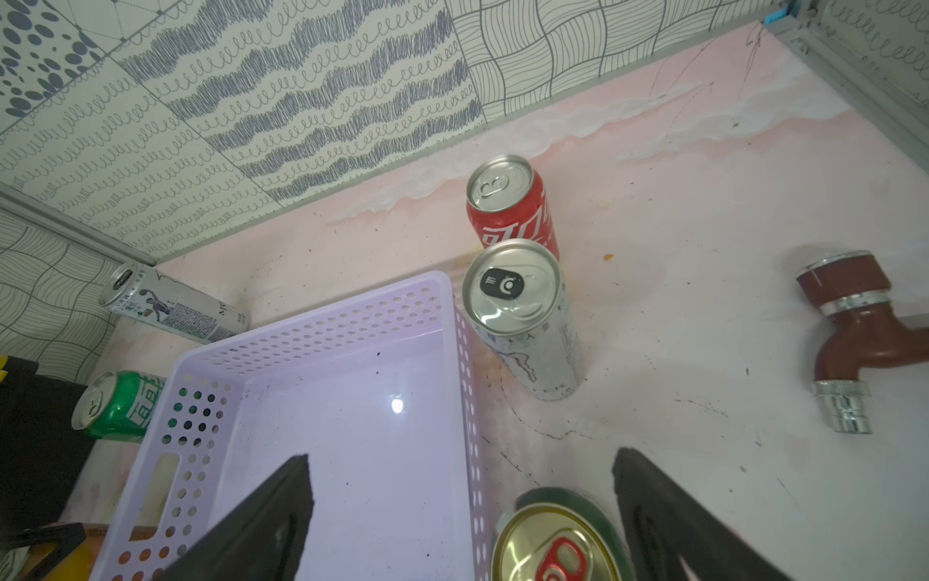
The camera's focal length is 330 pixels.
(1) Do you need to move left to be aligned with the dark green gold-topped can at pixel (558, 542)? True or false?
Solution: false
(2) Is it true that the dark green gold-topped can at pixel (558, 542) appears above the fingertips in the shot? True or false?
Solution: false
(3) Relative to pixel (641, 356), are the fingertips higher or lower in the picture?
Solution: lower
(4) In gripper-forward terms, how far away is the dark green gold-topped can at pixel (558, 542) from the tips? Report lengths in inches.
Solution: 0.7
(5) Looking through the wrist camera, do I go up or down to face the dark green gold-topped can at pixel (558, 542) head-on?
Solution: down
